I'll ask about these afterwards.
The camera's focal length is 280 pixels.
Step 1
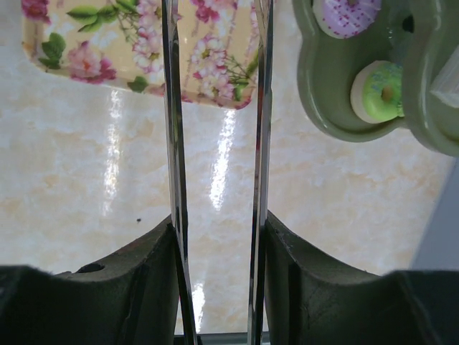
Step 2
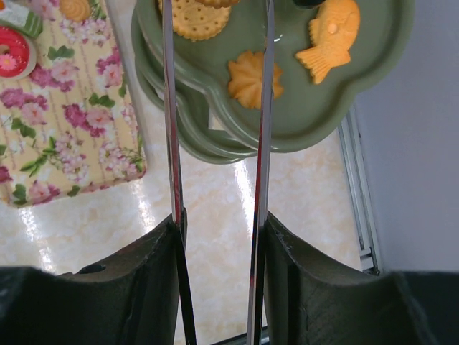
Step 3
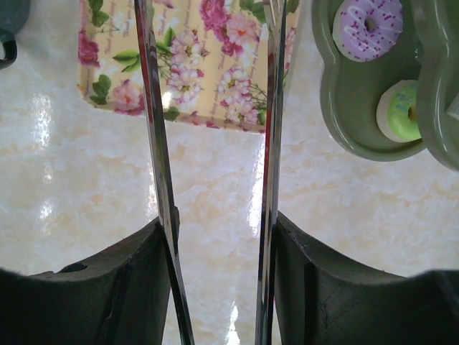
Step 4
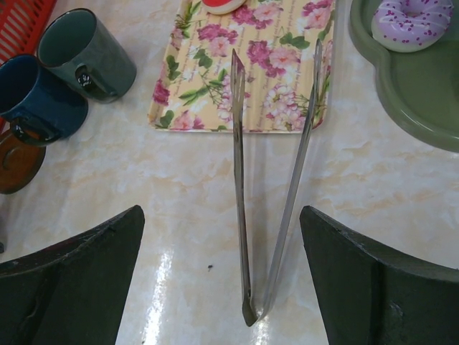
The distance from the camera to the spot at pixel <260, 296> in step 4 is 25.9 cm.
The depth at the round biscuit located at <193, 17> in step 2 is 18.5 cm.
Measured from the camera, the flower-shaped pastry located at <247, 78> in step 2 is 20.1 cm away.
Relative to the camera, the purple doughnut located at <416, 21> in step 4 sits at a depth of 26.3 cm.
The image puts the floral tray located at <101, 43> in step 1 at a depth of 26.0 cm.
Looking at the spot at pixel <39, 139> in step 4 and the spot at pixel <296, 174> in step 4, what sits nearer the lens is the spot at pixel <296, 174> in step 4.
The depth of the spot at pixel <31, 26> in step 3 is 28.2 cm.
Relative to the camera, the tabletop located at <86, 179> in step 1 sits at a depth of 29.8 cm.
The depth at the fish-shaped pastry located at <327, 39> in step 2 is 20.4 cm.
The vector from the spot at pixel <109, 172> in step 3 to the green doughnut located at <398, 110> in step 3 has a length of 33.2 cm.
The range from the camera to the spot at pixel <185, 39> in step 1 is 27.5 cm.
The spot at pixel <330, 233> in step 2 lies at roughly 50.9 cm from the camera.
